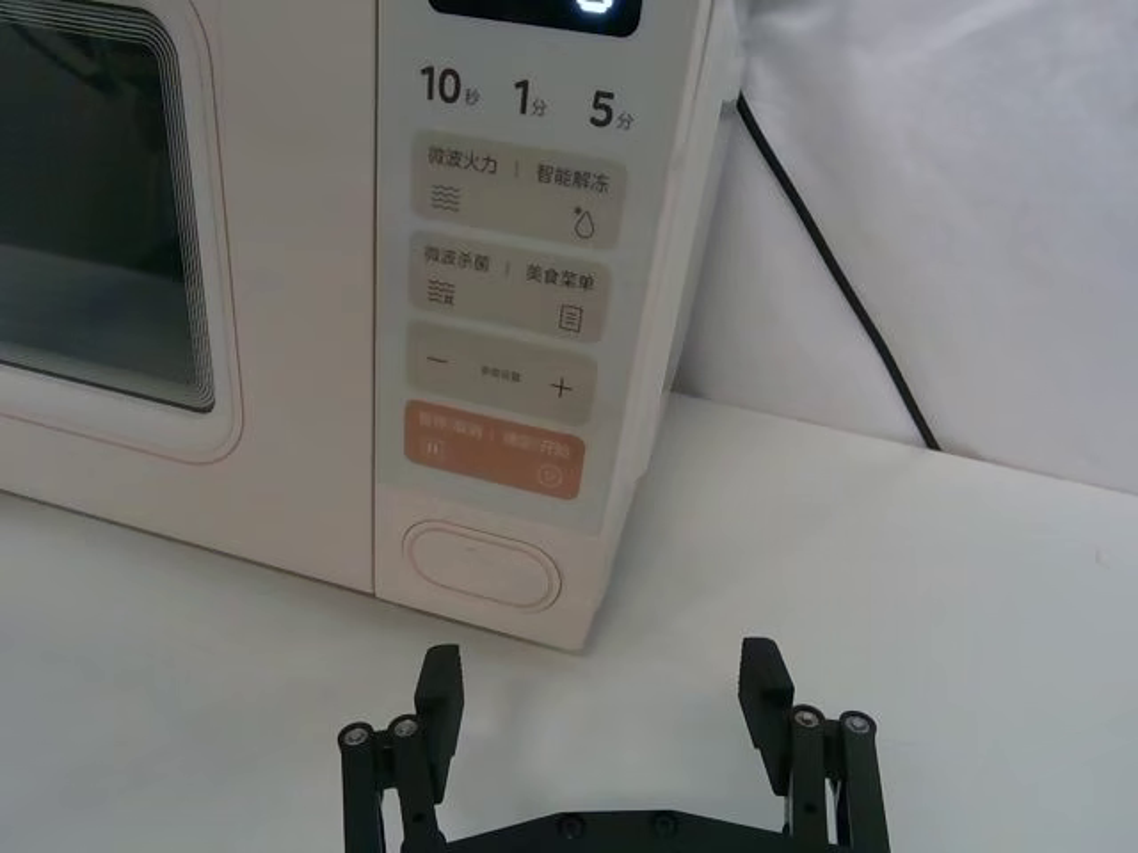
Find the depth of the button. Report lengths in centimetres. Roughly is fine. Use a full sentence.
Answer:
Measured from the camera, the button is 24 centimeters away.
I'm wondering how far the button @ (479, 566) is from the orange key @ (493, 454). Report lengths in centimetres. Roughly is fine. Use a full sentence.
Answer:
The straight-line distance between the orange key and the button is 5 centimeters.
What is the longest measurement of the orange key, in centimetres? Roughly is fine. Use a full sentence.
Answer:
The maximum extent of the orange key is roughly 6 centimeters.
If you measured the button with a tape, what would you get along its longest side, in centimetres? Roughly is fine. Use a full sentence.
Answer:
The overall length of the button works out to 6 centimeters.
